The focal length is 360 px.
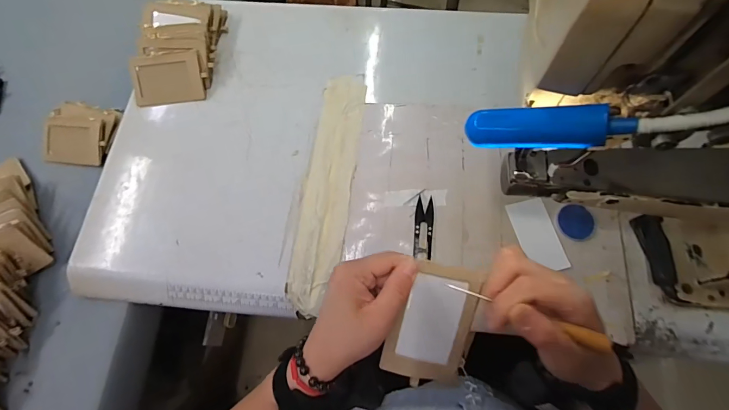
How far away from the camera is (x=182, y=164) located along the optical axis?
524 mm

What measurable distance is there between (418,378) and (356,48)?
1.649 ft

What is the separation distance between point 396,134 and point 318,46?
20.9cm

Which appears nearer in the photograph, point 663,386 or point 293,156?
point 293,156

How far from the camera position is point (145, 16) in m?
0.576

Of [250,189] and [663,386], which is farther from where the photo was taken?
[663,386]

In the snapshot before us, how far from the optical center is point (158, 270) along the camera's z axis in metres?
0.486

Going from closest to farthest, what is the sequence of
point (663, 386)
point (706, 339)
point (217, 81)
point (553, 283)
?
point (553, 283)
point (706, 339)
point (217, 81)
point (663, 386)

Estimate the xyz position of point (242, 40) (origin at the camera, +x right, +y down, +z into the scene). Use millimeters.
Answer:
(-204, -273, 597)

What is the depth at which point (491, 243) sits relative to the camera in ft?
1.582

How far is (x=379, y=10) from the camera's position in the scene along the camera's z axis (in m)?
0.618

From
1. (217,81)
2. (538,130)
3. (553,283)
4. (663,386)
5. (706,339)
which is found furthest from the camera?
(663,386)

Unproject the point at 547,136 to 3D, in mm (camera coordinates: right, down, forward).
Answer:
(100, -38, 197)

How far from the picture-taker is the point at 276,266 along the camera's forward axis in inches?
18.97

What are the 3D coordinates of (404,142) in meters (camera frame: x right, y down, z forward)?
(0.060, -0.092, 0.532)

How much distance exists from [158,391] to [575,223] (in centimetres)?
76.3

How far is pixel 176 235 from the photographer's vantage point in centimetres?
49.7

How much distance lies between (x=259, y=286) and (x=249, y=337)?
0.807 meters

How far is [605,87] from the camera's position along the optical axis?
196 mm

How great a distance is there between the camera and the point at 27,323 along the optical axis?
1.614 ft

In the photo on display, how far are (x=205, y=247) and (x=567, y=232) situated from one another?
0.488 metres

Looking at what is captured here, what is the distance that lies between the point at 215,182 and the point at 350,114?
223 mm

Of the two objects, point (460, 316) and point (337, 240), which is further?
point (337, 240)
